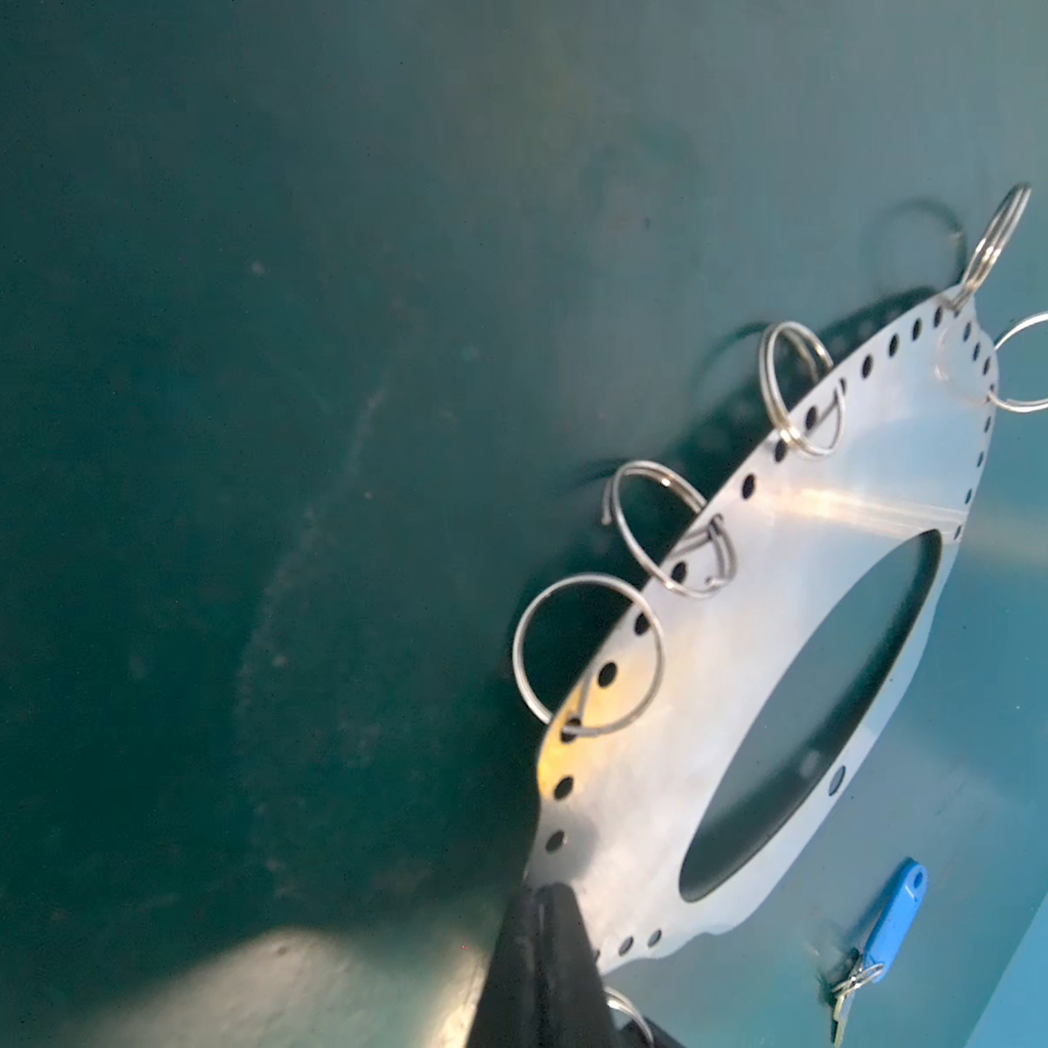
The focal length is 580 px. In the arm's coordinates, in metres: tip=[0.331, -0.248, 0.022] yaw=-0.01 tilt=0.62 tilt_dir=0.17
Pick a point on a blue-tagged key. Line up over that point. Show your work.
Blue-tagged key: pixel (892, 915)
Spot straight below the gripper: (494, 874)
Error right in the picture ≈ 0.176 m
Error up in the picture ≈ -0.117 m
Picture right, in the arm's axes = (cos(yaw), sin(yaw)) = (cos(-0.01), sin(-0.01)) = (1.000, -0.010)
Picture up, in the arm's axes = (-sin(yaw), cos(yaw)) = (0.010, 1.000)
Move = error right × picture right + error up × picture up = 0.176 × (1.000, -0.010) + (-0.117) × (0.010, 1.000) = (0.175, -0.119) m
New position = tip + move = (0.331, -0.248) + (0.175, -0.119) = (0.506, -0.367) m
Distance to move = √(0.175² + (-0.119)²) = 0.212 m
Lined up before the move (within 0.02 m)? 0.212 ≥ 0.02, so no
